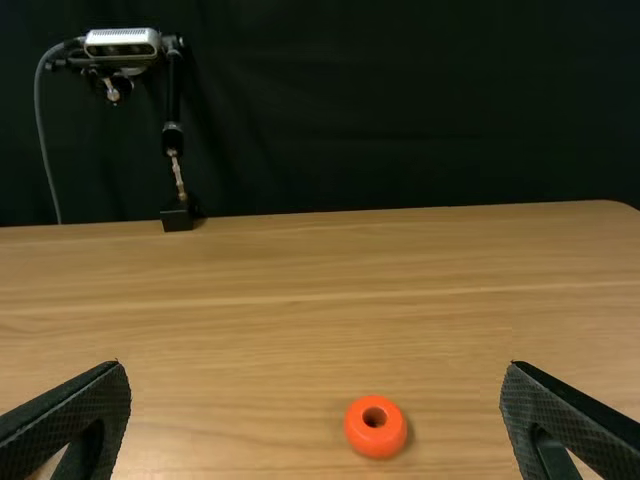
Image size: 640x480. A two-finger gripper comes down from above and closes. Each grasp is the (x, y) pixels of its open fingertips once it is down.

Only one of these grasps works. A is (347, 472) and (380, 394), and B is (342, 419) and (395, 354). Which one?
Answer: A

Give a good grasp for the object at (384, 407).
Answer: [[330, 429], [421, 438]]

